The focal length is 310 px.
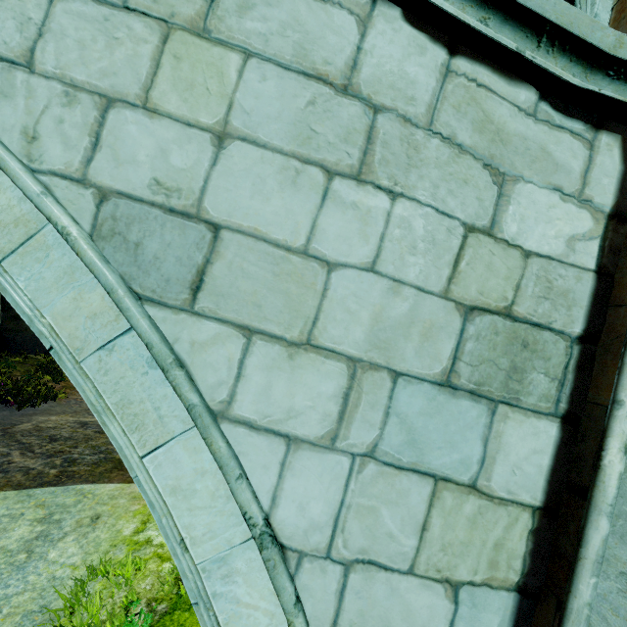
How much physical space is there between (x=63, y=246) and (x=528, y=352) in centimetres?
224

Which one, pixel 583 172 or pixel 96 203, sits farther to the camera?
pixel 583 172

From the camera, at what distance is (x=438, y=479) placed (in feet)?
4.96

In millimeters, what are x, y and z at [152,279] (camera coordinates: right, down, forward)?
(-735, -154, 1430)

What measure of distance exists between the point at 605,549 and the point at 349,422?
1.03 meters

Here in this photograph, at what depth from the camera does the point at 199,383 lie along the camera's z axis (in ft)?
4.69

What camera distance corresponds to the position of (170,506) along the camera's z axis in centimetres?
138

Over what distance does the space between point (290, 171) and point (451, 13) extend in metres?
1.07

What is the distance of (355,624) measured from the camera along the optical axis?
4.73 ft

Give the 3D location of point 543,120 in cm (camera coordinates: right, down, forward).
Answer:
(118, -100, 161)

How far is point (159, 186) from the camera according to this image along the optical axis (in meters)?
1.46

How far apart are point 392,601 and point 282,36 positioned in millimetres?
2733

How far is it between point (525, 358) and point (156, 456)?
1801mm

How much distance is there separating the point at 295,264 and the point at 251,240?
0.23 meters

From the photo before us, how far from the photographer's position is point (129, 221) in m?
1.44

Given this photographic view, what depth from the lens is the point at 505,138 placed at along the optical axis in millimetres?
1593

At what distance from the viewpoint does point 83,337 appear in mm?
1384

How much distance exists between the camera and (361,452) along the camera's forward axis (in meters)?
1.48

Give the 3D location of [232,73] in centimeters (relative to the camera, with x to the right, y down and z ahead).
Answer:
(-39, -115, 150)

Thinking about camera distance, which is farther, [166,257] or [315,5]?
[315,5]
